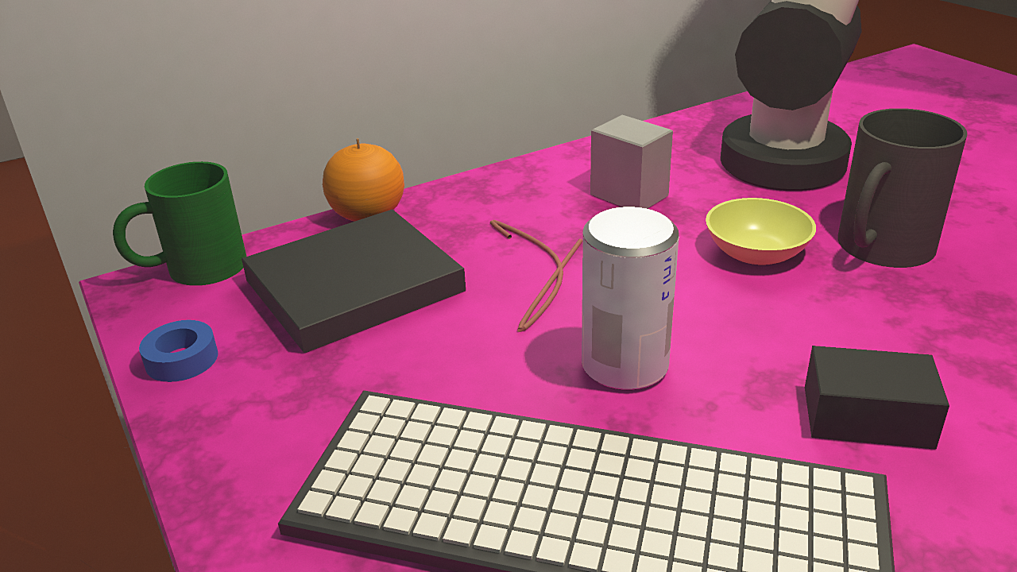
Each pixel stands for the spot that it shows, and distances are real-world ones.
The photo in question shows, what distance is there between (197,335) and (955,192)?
0.730 metres

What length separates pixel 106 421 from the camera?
1731 mm

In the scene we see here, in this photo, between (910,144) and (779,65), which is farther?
(779,65)

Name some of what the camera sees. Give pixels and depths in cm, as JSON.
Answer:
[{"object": "box", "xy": [875, 397], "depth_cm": 58.7}, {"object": "bowl", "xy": [759, 229], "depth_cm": 83.8}]

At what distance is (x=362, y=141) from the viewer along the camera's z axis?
44.52 inches

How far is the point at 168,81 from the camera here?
38.47 inches

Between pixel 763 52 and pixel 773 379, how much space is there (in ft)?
1.161

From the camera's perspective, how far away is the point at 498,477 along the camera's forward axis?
0.575 metres

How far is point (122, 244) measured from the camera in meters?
0.776

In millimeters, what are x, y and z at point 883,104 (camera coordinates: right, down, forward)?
(457, -221, 1093)

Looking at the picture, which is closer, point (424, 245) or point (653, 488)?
point (653, 488)

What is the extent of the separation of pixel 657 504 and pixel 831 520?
10.2 centimetres

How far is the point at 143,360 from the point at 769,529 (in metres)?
0.472

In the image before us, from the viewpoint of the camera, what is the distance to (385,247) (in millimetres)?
801

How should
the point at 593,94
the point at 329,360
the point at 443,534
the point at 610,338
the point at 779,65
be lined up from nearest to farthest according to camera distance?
1. the point at 443,534
2. the point at 610,338
3. the point at 329,360
4. the point at 779,65
5. the point at 593,94

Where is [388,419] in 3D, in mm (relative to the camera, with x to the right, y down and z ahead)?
(-82, 92, 620)

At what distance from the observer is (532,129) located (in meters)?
1.257

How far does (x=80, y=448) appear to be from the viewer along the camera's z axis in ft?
5.478
